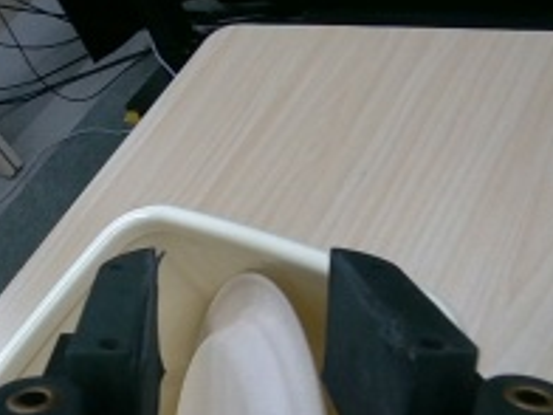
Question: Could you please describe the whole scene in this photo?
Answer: A cream-colored, open container sits on a table with a light wood-grain surface, and a pale, smooth, rounded object is inside it. Two dark gripper fingers reach in from the bottom of the picture. Beyond the table, at the upper left, there are dark cables and a dark grey floor.

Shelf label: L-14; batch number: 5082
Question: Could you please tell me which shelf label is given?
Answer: Shelf L-14

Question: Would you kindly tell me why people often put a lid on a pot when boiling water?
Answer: A lid traps heat, so the water comes to a boil faster.

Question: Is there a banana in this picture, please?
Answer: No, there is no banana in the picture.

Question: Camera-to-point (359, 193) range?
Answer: 43.5 cm

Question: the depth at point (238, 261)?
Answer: 24.2 cm

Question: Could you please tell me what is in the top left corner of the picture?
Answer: Those are dark cables.

